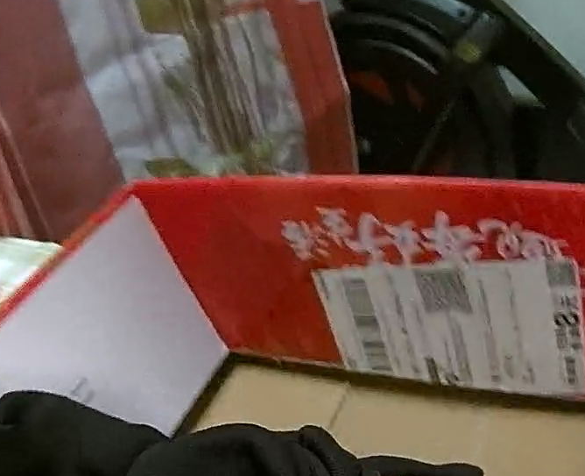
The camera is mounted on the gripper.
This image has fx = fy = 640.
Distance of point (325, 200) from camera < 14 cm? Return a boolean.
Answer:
false
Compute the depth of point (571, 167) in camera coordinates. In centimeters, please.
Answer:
roughly 94.6 cm
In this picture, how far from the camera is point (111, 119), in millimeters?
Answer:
roughly 745 mm
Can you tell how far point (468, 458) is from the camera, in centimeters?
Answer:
roughly 29.1 cm
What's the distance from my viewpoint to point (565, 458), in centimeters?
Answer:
roughly 27.5 cm
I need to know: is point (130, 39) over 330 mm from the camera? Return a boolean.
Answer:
true
